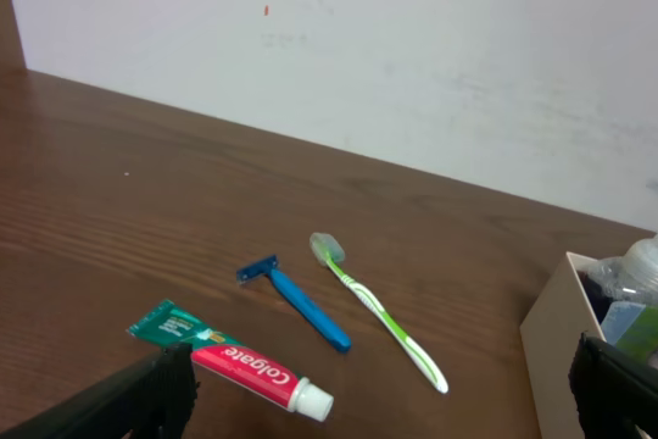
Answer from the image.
### So is the toothbrush at [328, 250] left of the fingers, or right of them?
Left.

### Left or right of the gripper: the blue razor at [266, 267]?
Left.

### What's the along-axis gap between the gripper tips and the toothbrush at [328, 250]?
Roughly 25.6 cm.

